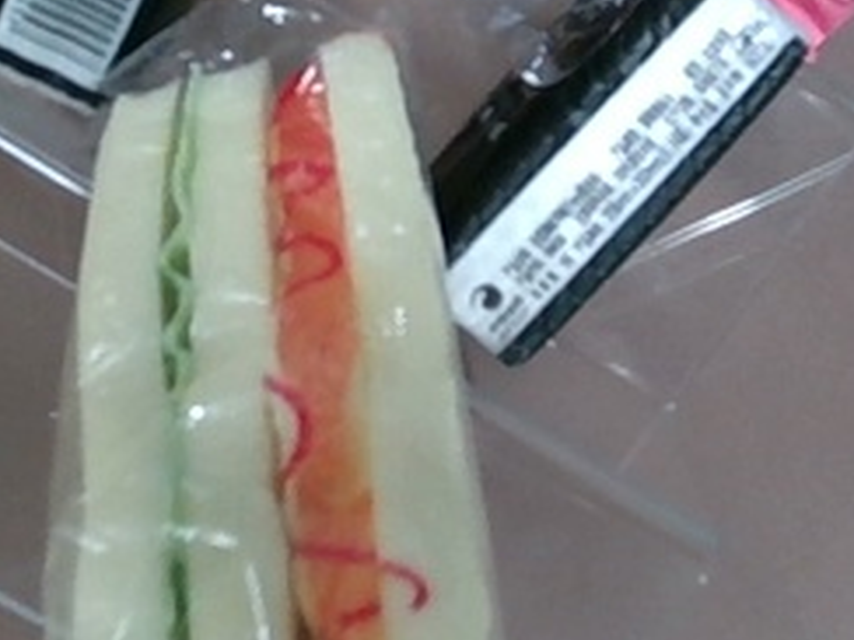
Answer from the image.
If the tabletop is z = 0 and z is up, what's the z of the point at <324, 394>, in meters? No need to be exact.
around 0.20 meters
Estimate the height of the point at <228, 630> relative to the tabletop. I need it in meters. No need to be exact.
around 0.22 meters
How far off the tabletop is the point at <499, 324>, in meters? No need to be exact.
around 0.14 meters
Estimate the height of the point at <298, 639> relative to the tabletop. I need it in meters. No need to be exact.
around 0.22 meters
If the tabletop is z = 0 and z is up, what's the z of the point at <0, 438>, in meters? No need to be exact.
around 0.00 meters
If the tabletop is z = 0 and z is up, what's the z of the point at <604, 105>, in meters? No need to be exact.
around 0.14 meters
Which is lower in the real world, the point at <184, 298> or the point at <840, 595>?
the point at <840, 595>
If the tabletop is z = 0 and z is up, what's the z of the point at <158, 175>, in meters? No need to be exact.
around 0.16 meters
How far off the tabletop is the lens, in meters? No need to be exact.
around 0.36 meters
